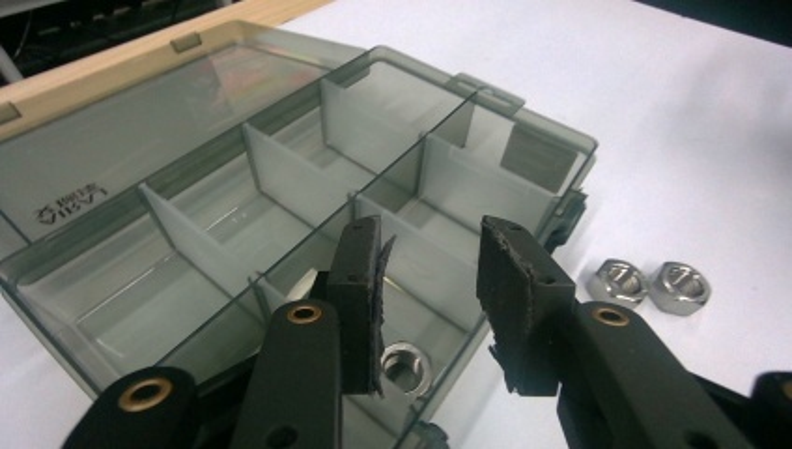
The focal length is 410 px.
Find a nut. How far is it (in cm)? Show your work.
Position in the image: (617, 285)
Opposite edges: (592, 277), (647, 288)
Span in the image = sqrt((647 - 592)^2 + (288 - 277)^2) = 56 px
Real span: about 2.3 cm
Depth = focal length * real span / span in the image = 410 * 2.3 / 56 = 16.8 cm
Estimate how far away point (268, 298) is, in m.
0.130
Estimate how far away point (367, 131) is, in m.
0.206
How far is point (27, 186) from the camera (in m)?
0.197
